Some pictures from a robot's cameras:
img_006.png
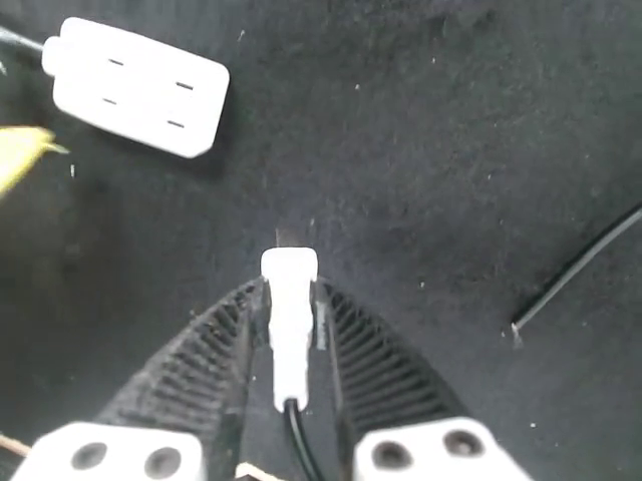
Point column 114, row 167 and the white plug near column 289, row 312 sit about 0.09 meters from each other.
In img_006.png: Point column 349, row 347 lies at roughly 0.10 meters from the camera.
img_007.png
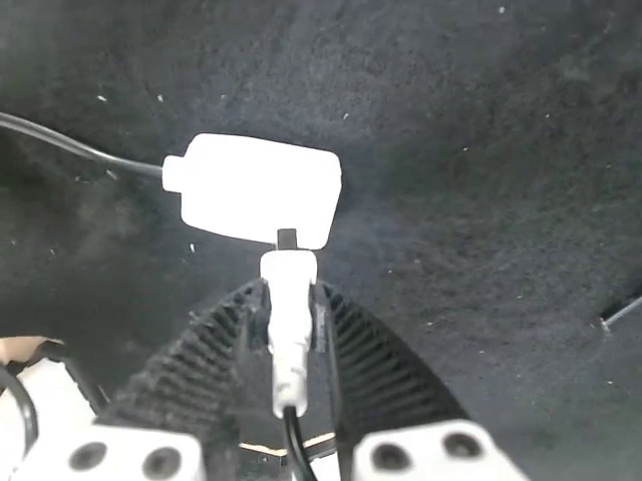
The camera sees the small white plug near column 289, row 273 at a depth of 0.13 meters.
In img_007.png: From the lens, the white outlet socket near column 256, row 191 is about 0.15 meters away.
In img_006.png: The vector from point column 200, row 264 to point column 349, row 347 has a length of 0.09 meters.
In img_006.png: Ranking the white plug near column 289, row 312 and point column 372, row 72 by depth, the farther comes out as point column 372, row 72.
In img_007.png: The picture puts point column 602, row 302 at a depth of 0.19 meters.
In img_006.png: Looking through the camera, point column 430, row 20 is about 0.15 meters away.
